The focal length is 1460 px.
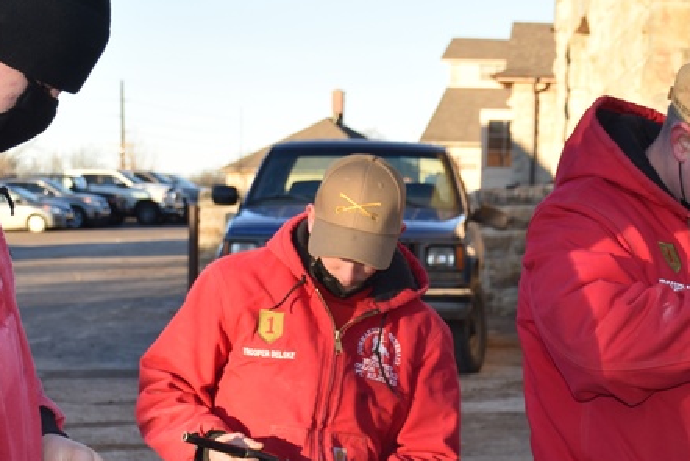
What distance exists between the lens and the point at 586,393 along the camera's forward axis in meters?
2.83

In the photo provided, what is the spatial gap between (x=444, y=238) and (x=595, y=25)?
2.17m

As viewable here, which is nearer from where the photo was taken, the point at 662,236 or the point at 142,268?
the point at 662,236

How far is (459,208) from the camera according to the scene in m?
12.6

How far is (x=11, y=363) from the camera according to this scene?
2.15m

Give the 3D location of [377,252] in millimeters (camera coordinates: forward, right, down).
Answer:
(3537, 78, 53)

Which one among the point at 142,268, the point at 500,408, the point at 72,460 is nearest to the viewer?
the point at 72,460

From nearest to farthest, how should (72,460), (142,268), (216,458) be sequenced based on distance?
(72,460)
(216,458)
(142,268)

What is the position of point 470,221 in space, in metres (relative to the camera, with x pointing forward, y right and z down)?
(12.45, 1.08, -0.08)

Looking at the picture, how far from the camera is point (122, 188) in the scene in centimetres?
5116

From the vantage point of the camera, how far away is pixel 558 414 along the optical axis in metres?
2.93

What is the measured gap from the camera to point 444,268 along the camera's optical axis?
39.2 feet

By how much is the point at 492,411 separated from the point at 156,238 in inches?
1105

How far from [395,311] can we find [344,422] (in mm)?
338

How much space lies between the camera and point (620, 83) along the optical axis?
10124 mm

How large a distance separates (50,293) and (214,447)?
18.0 meters

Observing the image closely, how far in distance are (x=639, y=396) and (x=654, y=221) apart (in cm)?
41

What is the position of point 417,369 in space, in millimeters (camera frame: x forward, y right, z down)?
(3703, 185, 355)

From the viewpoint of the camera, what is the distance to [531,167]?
76.2 ft

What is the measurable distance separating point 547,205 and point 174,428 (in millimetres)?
1075

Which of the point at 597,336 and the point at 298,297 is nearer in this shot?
the point at 597,336

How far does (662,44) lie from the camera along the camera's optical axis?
28.7 ft

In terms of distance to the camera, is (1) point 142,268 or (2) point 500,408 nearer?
(2) point 500,408
